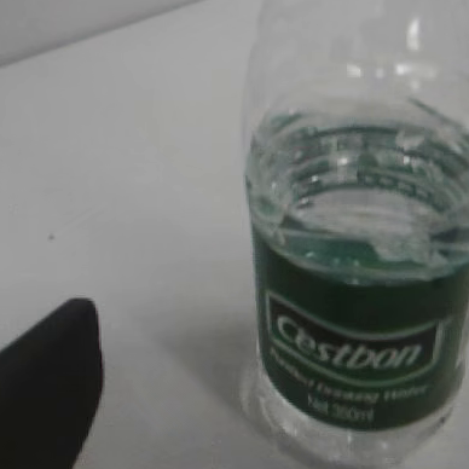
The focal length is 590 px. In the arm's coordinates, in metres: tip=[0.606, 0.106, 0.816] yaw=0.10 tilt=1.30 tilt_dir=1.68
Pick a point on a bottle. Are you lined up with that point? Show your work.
Bottle: at (372, 294)
Where the gripper would land if it went straight down: below the picture
Offset right in the picture ≈ 0.015 m
Offset up in the picture ≈ 0.011 m
Picture right, in the arm's axes = (cos(yaw), sin(yaw)) = (cos(0.10), sin(0.10)) = (0.995, 0.100)
Picture up, in the arm's axes = (-sin(yaw), cos(yaw)) = (-0.100, 0.995)
Move = offset right × picture right + offset up × picture up = 0.015 × (0.995, 0.100) + 0.011 × (-0.100, 0.995) = (0.014, 0.012) m
Goal = tip + move = (0.606, 0.106) + (0.014, 0.012) = (0.620, 0.118) m
Distance to move = √(0.014² + 0.012²) = 0.018 m
Lined up (within 0.02 m)? 0.018 < 0.02, so yes
